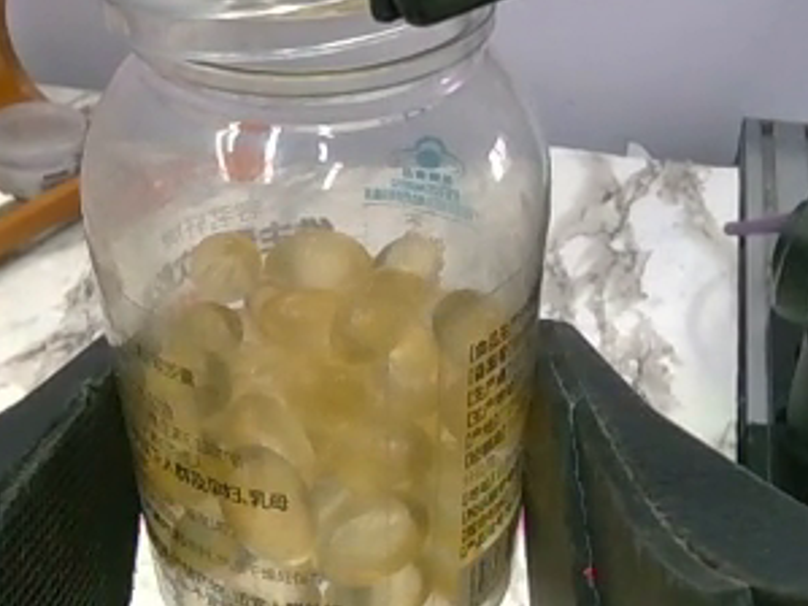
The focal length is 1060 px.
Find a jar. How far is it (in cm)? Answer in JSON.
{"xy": [317, 179], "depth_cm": 9.5}
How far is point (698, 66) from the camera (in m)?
0.73
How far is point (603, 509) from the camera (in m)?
0.09
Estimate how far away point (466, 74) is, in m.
0.10
